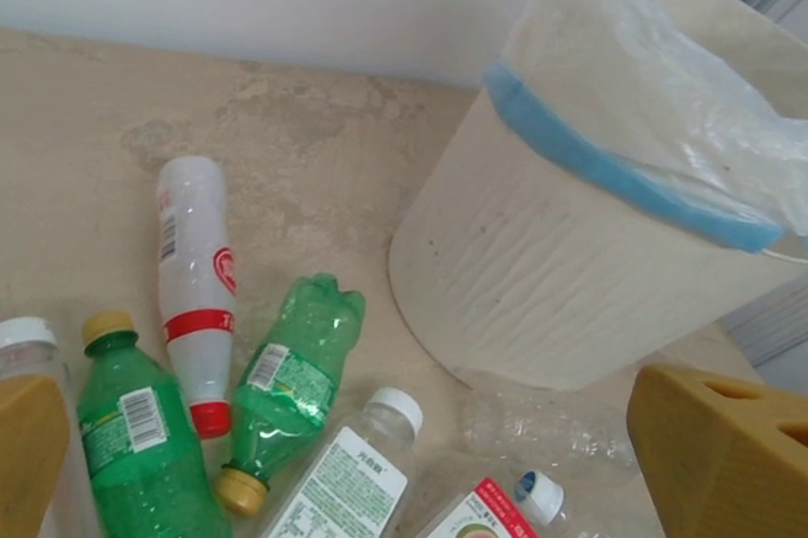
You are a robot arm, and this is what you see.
Taking the white bottle at (195, 256) as the fixed target, in which direction, right or left, must the label travel within the frame?
left
Does the green bottle at (287, 391) sit left of your fingertips? True or false?
True
The white bottle at (195, 256) remains still. In the picture, must the label travel down or up to get to it?
up
Is a 24 cm forward movement of the gripper going to overshoot the label with the fingertips? True or false?
True
